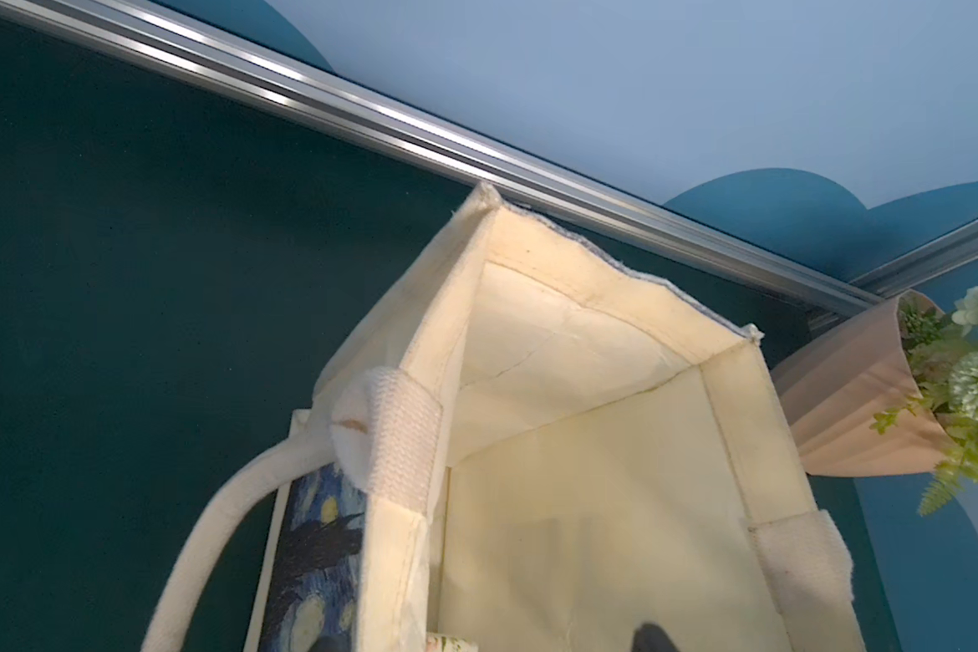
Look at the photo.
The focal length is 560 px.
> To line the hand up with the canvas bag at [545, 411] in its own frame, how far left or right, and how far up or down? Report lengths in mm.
35 millimetres right; 123 millimetres down
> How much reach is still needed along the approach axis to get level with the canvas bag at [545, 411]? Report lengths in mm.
228 millimetres
